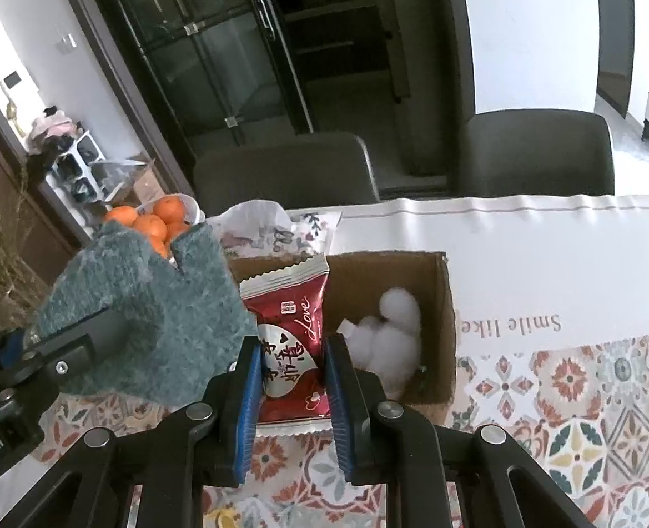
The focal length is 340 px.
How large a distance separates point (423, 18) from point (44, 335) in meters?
1.558

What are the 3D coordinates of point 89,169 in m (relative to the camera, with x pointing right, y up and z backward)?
(-1.242, 0.502, -1.457)

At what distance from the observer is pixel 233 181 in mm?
653

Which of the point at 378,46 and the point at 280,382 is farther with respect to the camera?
the point at 378,46

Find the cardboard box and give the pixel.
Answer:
(444, 318)

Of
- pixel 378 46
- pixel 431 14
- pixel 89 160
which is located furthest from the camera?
pixel 378 46

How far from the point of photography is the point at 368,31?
2454 millimetres

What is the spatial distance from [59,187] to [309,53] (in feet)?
7.688

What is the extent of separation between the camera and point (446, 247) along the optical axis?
0.507 m

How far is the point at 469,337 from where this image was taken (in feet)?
1.322

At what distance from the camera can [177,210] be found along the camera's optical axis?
624 mm

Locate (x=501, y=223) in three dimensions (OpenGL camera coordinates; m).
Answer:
(0.293, 0.065, -0.511)

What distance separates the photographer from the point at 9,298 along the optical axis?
11.48 inches

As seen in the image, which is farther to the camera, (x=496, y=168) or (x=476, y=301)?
(x=496, y=168)

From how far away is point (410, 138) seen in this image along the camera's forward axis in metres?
1.602

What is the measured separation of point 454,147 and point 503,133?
43.54 inches

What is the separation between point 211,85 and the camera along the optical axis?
4.498 ft

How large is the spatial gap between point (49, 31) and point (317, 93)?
2274 millimetres
